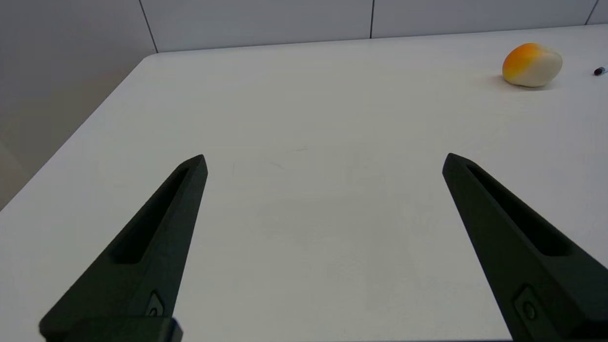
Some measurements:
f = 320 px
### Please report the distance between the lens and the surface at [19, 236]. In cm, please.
26.3 cm.

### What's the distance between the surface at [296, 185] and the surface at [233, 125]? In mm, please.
138 mm.

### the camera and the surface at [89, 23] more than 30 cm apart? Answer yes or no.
Yes.

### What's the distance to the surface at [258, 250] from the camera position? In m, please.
0.238 m.

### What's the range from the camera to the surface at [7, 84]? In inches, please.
24.4 in.

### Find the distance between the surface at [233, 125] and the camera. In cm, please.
38.3 cm.

